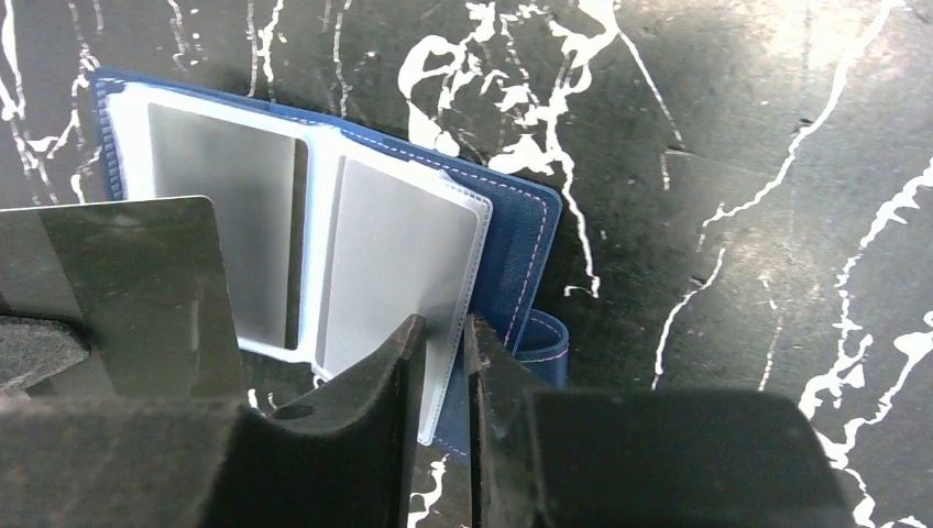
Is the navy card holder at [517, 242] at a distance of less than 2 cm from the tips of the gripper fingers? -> no
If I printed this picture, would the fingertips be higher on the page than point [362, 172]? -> no
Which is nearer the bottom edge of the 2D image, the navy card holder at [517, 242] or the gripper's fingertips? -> the gripper's fingertips
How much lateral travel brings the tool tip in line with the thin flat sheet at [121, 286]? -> left by 0.085 m
